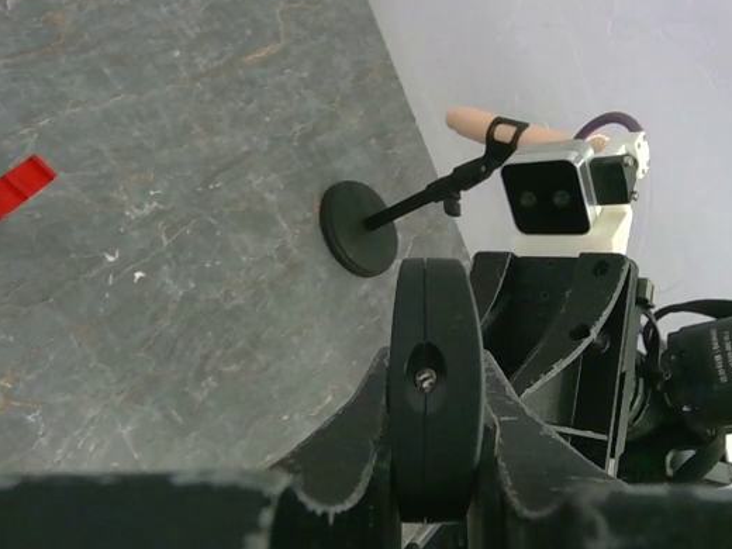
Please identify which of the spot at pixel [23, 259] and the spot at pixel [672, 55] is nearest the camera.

spot at pixel [23, 259]

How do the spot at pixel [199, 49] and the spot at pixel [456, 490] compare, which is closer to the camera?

spot at pixel [456, 490]

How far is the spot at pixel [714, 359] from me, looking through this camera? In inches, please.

11.1

